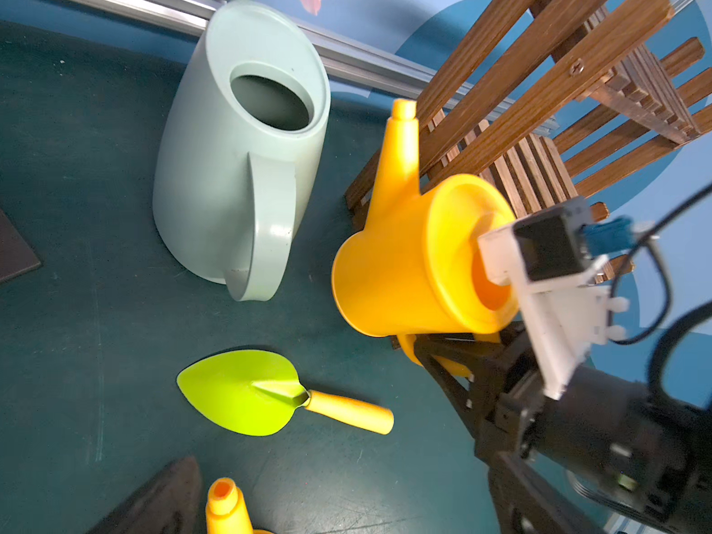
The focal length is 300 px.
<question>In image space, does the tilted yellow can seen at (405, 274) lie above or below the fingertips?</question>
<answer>Above.</answer>
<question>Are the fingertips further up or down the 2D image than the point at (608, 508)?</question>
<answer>Up.</answer>
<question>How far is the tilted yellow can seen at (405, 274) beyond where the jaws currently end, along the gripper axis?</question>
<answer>4.1in.</answer>
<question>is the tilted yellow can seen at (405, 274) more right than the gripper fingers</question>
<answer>Yes.</answer>
